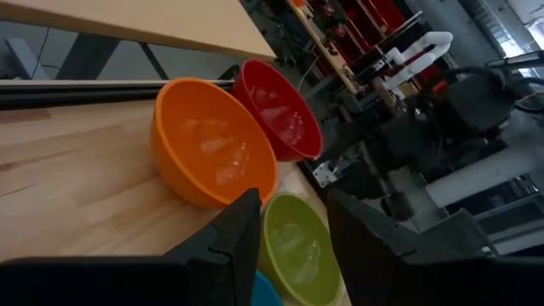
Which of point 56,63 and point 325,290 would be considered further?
point 56,63

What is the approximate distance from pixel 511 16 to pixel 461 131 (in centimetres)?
437.2

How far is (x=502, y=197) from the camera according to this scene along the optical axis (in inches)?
177.41

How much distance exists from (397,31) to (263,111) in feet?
11.470

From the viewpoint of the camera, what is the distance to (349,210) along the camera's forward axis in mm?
85

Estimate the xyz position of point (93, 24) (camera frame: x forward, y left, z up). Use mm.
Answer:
(420, 278, 203)

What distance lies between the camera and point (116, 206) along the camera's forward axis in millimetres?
331

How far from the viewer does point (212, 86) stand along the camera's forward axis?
45.3 centimetres

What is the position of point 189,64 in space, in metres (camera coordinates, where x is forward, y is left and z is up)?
(2.168, 0.664, 0.725)

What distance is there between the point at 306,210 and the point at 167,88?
12.74 inches

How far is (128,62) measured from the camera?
1.657m

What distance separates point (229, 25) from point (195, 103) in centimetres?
48.1

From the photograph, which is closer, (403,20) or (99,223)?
(99,223)

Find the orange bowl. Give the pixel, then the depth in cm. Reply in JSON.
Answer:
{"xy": [212, 149], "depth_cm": 47.7}

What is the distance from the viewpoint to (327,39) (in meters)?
2.655

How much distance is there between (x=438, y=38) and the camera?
2148mm

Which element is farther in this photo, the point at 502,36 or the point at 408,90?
the point at 502,36

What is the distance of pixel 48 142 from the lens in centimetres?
31.1
